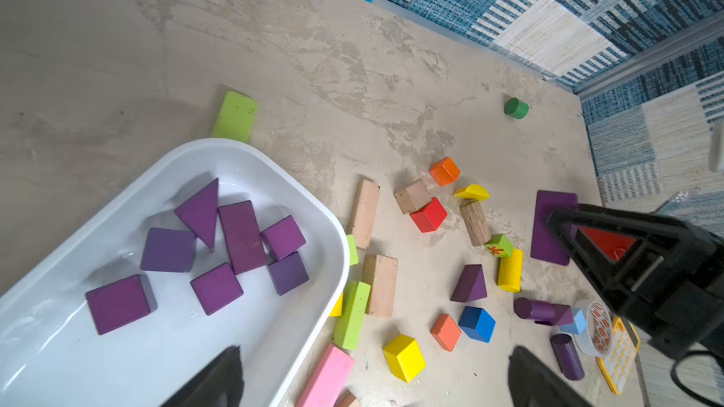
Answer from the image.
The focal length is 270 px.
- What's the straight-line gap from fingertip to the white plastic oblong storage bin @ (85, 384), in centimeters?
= 24.0
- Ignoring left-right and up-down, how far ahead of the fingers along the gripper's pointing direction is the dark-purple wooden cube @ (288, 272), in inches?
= 5.5
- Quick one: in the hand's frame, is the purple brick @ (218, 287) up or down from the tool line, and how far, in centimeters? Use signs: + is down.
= 6.6
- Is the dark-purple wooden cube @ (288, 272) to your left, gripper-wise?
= yes
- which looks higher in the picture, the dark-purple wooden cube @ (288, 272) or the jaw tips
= the dark-purple wooden cube @ (288, 272)
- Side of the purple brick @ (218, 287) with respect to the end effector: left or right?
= left
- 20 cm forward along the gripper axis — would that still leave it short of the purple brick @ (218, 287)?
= no
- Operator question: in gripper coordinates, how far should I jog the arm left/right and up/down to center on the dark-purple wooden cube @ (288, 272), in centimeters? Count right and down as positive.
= -8.3, 8.3
